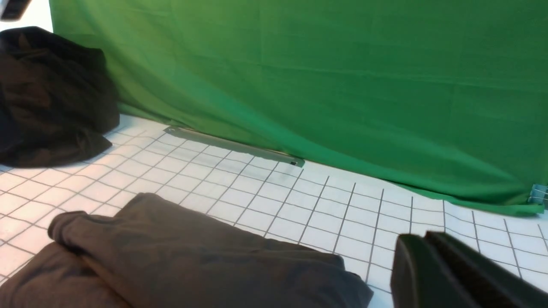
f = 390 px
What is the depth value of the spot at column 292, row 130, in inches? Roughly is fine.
29 in.

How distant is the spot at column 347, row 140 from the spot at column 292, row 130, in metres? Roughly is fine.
0.10 m.

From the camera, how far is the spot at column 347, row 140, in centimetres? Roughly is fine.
70 cm.

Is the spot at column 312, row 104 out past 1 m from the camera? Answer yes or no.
No.

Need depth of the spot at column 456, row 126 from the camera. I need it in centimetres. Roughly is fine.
63 cm.

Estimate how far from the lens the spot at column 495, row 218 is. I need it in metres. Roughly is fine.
0.64 m.

